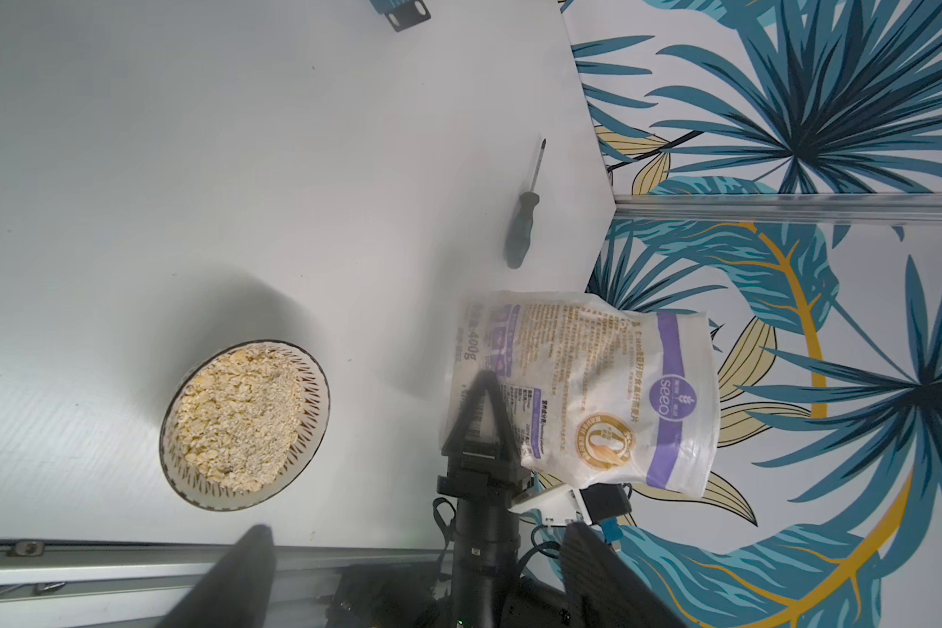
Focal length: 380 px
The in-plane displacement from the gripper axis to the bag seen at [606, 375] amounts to 5.7 inches to the right and 3.0 inches down.
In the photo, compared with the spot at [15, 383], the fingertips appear lower.
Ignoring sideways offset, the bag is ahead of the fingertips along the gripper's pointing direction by 7.0 inches.
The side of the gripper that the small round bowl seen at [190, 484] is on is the left.
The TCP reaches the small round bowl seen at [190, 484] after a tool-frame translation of 5.7 inches to the left, 4.3 inches down and 4.4 inches forward.
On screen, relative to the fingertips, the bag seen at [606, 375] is higher.
